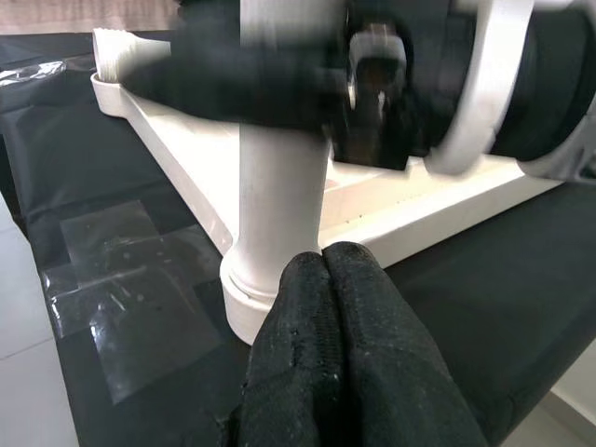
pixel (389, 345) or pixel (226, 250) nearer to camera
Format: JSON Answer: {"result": "pixel (389, 345)"}
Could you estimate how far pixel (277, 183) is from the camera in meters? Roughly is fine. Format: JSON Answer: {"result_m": 0.12}
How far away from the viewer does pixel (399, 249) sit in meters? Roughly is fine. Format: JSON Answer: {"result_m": 0.22}
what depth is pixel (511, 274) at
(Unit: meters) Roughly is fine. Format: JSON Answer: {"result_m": 0.24}
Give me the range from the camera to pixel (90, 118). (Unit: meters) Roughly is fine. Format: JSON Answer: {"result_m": 0.35}
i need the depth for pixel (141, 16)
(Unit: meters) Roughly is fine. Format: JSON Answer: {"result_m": 0.81}
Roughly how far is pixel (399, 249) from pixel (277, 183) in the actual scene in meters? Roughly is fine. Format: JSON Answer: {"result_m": 0.12}
